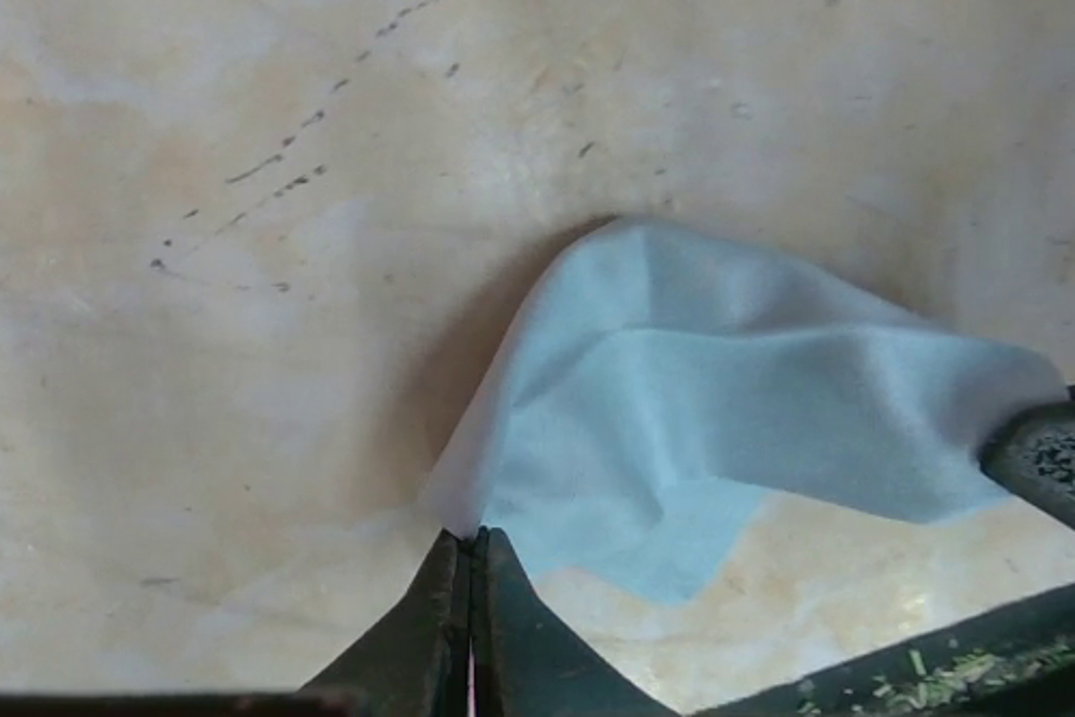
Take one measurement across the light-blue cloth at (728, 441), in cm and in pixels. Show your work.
Physical size ≈ 8.2 cm
Opposite edges: (501, 351), (928, 520)
Apparent size = √((928 - 501)² + (520 - 351)²) = 459 px
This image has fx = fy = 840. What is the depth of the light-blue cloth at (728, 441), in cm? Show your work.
Depth = focal length · physical size / apparent size = 840 · 8.2 / 459 = 15.0 cm
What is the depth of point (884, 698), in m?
0.237
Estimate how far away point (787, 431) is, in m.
0.151
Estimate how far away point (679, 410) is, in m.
0.158
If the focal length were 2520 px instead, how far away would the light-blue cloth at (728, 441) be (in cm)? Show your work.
Depth = focal length · physical size / apparent size = 2520 · 8.2 / 459 = 45.0 cm
